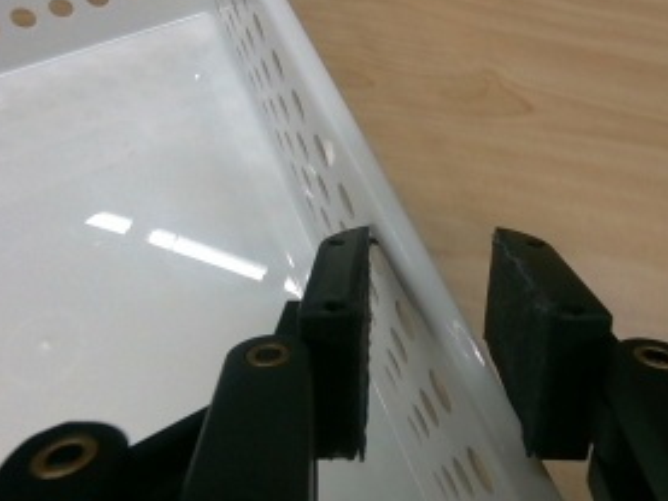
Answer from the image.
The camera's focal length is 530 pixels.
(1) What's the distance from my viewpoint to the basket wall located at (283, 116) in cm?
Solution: Looking through the camera, the basket wall located at (283, 116) is about 18.3cm away.
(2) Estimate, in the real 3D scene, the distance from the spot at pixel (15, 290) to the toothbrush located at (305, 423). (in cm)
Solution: This image doesn't seem to have a toothbrush in it.
